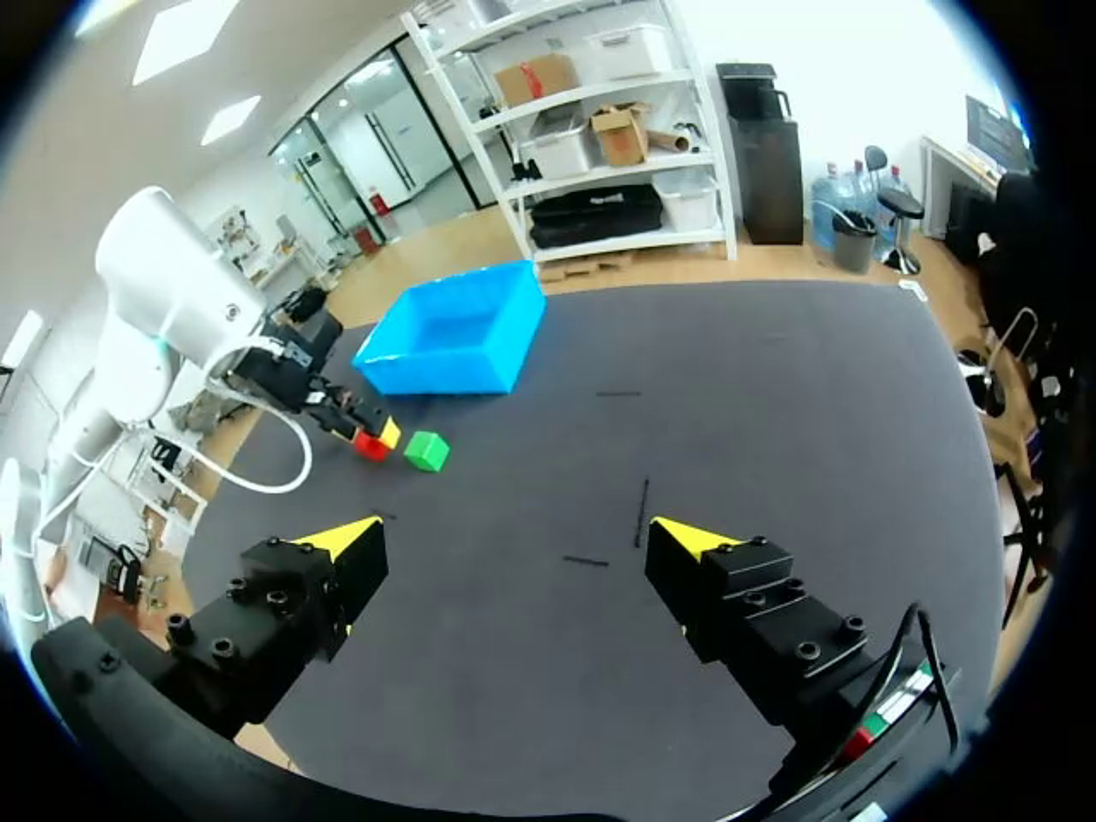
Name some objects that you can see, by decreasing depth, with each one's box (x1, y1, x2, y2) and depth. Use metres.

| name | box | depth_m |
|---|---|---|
| black bag | [531, 185, 663, 248] | 1.659 |
| white metal shelf | [533, 224, 728, 264] | 1.588 |
| clear plastic storage box | [652, 168, 719, 231] | 1.380 |
| clear plastic storage box | [521, 103, 599, 180] | 1.303 |
| white metal shelf | [503, 149, 714, 200] | 1.253 |
| cardboard box | [591, 103, 649, 166] | 1.223 |
| blue plastic bin | [353, 260, 545, 396] | 0.515 |
| green cube | [404, 432, 450, 473] | 0.355 |

